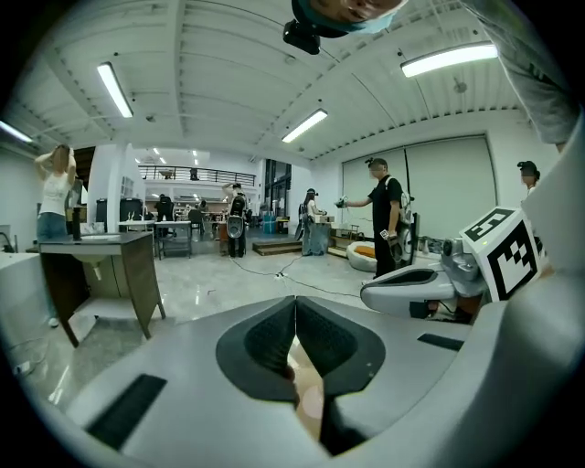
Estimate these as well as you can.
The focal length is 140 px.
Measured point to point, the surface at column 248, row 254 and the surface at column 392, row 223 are 2.75 m apart.
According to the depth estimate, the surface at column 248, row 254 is 2.99 m from the camera.
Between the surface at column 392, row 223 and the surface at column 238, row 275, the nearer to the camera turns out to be the surface at column 392, row 223.
